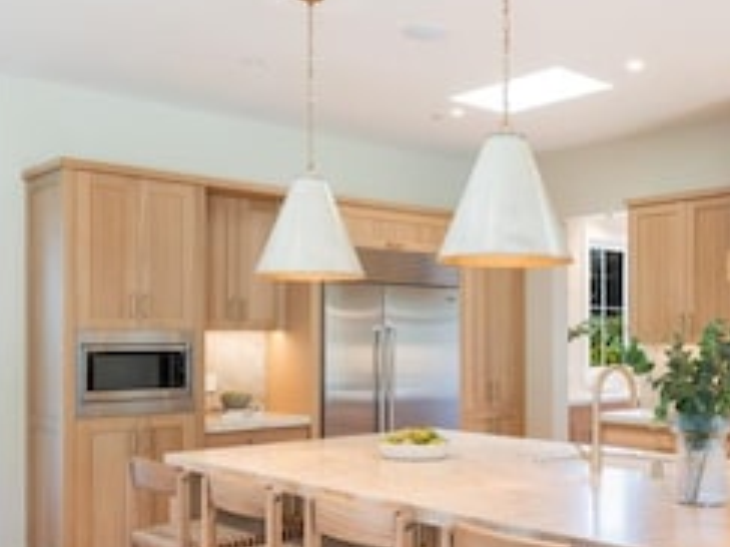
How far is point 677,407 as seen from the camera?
95.5 inches

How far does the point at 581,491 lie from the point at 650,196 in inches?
141

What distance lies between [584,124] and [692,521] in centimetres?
431

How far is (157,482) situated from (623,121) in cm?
378

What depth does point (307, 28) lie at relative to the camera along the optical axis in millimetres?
4615

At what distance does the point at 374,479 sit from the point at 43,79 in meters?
3.75

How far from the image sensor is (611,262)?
28.0 feet

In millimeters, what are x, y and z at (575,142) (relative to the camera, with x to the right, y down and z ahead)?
(1562, -969, 6737)

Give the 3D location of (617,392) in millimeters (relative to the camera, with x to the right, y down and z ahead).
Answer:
(1909, 899, 6780)

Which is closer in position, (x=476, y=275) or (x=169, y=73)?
(x=169, y=73)

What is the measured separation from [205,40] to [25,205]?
1.69 m

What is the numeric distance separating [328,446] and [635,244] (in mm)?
2783

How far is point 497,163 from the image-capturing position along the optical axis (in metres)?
3.01

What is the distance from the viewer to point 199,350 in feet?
19.1

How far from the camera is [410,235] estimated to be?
6.88 meters

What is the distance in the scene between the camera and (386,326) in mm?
6458

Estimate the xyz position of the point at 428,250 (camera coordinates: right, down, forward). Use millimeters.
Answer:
(499, -164, 6952)

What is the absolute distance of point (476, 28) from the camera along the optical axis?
4.42m

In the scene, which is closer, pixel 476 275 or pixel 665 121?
pixel 665 121

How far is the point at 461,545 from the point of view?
7.76 ft
